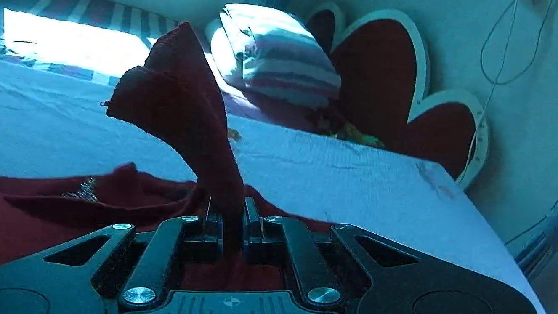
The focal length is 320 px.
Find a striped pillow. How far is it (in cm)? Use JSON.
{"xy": [284, 65], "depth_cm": 119.6}
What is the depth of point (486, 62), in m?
0.905
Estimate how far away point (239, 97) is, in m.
1.185
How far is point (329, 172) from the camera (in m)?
0.419
